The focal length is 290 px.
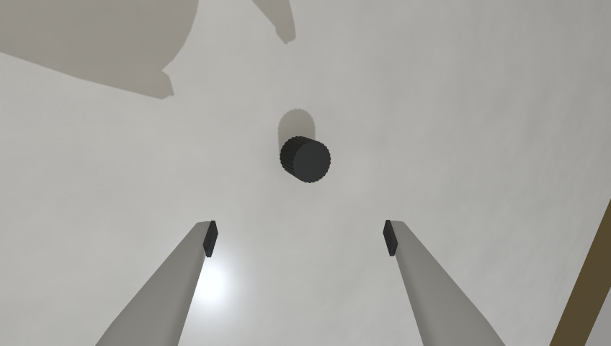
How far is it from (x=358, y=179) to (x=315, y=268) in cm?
8.9

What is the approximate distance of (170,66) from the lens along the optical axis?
169 millimetres

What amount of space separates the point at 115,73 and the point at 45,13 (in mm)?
36

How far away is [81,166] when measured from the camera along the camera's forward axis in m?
0.162

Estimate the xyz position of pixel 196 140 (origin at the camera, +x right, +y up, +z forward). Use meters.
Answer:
(-0.071, 0.021, 0.186)

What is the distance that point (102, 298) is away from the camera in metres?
0.185

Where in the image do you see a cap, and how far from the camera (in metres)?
(305,158), 0.199 metres

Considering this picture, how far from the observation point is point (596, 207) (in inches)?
21.26

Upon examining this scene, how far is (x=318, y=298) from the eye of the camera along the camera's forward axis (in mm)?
273

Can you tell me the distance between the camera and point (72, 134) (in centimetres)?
15.7

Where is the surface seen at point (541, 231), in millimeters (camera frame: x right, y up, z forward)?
(375, -93, 458)

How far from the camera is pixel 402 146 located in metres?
0.271

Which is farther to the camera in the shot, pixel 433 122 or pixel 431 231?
pixel 431 231

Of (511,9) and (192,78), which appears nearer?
(192,78)

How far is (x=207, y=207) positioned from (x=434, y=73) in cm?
23.0

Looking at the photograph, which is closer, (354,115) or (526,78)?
(354,115)

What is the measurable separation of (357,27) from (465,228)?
0.905 feet

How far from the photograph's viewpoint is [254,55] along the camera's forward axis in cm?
18.9
